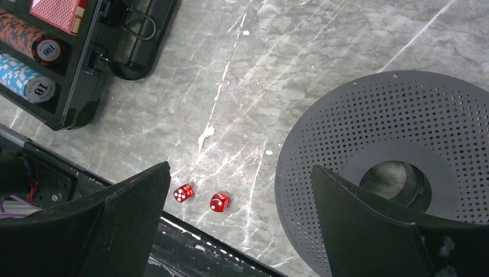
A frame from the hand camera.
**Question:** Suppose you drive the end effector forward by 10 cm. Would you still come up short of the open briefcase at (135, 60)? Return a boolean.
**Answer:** True

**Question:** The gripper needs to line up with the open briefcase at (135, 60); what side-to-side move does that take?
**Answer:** My estimate is 13.7 cm to the left.

